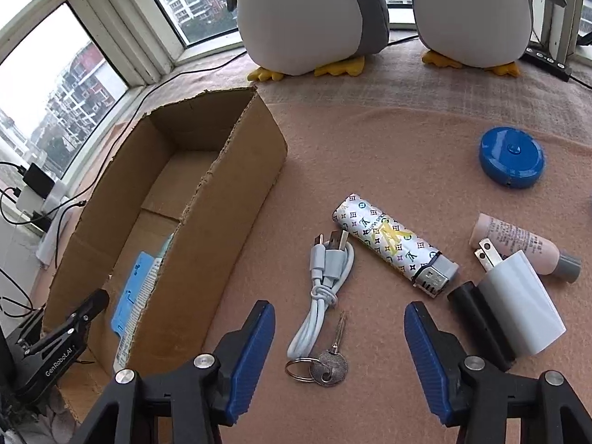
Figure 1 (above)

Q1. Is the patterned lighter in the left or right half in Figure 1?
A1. right

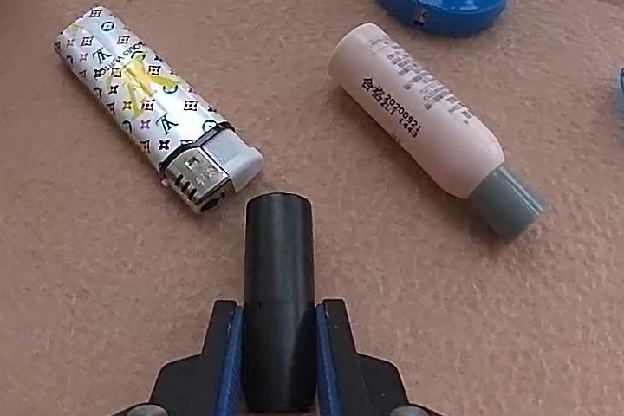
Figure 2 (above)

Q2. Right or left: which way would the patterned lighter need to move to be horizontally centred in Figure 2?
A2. right

